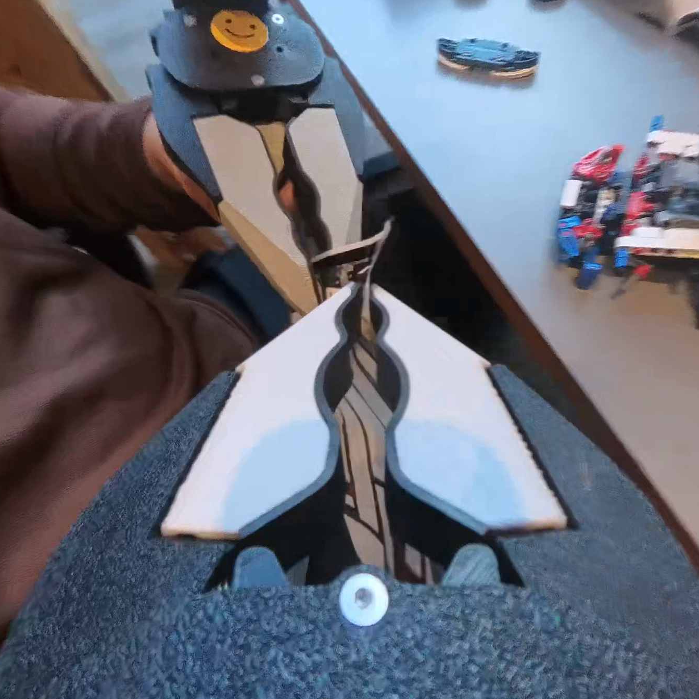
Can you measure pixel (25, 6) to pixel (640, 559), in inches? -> 41.1
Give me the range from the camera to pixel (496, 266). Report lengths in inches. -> 12.0
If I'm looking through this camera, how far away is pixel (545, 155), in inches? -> 13.3
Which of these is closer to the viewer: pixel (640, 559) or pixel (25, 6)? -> pixel (640, 559)
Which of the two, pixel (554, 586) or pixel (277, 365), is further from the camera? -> pixel (277, 365)
